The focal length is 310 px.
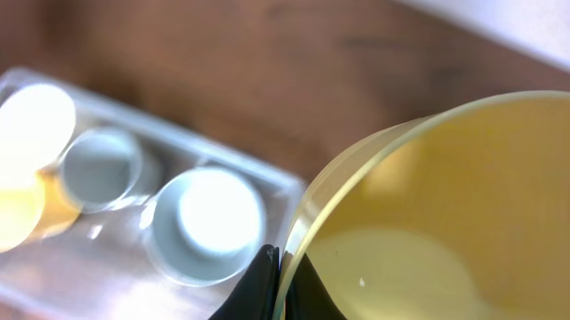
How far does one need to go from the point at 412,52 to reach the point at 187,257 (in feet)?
1.26

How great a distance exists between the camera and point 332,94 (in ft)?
1.30

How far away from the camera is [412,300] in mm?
138

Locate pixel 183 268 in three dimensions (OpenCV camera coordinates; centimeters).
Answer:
(-10.5, 11.3, 31.3)

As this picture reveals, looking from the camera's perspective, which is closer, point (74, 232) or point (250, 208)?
point (250, 208)

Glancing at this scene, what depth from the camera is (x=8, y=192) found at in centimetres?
28.1

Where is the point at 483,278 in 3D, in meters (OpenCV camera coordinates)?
(0.090, 0.054, 0.140)

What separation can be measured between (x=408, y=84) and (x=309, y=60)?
13.5cm

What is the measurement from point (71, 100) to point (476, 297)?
352mm

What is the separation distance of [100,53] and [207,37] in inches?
5.48

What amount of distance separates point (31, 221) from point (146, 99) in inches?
7.18

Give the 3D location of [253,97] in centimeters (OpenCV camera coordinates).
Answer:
(-4.1, -8.1, 39.1)

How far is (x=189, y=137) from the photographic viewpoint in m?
0.38

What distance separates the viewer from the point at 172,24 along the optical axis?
39.8 centimetres

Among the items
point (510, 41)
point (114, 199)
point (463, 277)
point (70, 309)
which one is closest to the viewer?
point (463, 277)

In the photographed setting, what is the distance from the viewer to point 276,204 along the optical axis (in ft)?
1.23

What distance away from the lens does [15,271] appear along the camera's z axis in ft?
1.14

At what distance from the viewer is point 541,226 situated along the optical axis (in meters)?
0.13

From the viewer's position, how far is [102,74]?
384 millimetres

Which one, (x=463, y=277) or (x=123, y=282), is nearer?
(x=463, y=277)

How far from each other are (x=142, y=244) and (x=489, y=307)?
34.4cm

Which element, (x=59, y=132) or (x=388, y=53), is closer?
(x=59, y=132)

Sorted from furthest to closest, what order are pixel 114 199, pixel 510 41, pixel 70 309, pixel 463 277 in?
pixel 510 41, pixel 70 309, pixel 114 199, pixel 463 277
